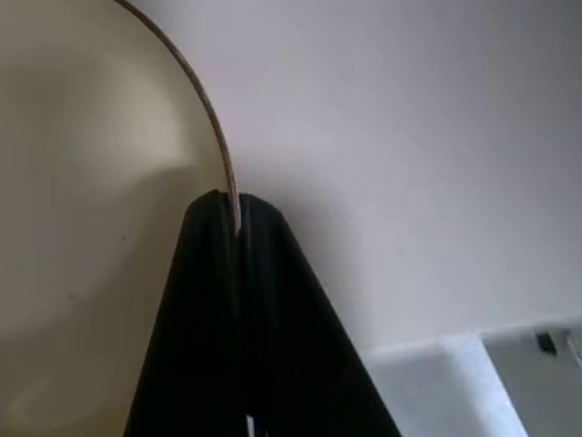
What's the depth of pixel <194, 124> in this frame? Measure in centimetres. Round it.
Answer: ~14 centimetres
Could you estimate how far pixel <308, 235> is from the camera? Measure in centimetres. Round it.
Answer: ~16 centimetres
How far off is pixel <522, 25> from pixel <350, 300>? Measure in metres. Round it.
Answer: ~0.09 metres
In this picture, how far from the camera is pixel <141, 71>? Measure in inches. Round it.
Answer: ~6 inches
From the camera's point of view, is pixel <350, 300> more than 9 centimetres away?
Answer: yes
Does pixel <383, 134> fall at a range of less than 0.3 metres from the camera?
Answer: yes
